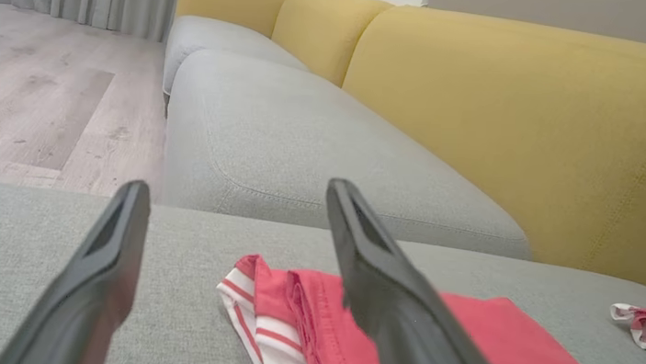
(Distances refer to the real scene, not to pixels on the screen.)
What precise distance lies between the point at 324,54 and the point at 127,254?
6.243ft

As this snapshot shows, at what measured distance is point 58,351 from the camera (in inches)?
2.31

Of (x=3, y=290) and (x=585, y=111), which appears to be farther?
(x=585, y=111)

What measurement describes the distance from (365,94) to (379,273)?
1.517 meters

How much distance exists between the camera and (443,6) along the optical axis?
182.5 centimetres

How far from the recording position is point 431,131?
119.0 centimetres

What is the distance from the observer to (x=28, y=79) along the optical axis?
1.635 metres

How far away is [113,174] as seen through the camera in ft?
3.862

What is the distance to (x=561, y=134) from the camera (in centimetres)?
86.4

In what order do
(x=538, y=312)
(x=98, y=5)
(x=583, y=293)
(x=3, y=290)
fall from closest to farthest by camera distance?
1. (x=3, y=290)
2. (x=538, y=312)
3. (x=583, y=293)
4. (x=98, y=5)

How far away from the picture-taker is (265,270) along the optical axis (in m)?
0.277

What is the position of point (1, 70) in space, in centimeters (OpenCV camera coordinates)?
(-132.8, -46.4, 162.7)

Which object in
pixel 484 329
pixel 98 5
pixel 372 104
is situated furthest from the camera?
pixel 98 5

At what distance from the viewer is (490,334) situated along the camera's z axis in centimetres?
30.9

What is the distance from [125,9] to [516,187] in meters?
3.237

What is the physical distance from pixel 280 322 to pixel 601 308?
1.319 ft

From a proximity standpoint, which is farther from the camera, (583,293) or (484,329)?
(583,293)

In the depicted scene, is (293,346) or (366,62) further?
(366,62)

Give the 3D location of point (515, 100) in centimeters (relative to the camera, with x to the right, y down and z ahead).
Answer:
(37.5, -16.4, 97.0)

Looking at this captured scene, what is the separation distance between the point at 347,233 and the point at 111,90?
2034 millimetres

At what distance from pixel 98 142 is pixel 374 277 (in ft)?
4.759

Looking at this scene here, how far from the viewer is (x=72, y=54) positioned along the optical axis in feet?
7.204

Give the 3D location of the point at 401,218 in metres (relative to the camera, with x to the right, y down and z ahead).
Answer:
(0.109, 0.052, 0.687)
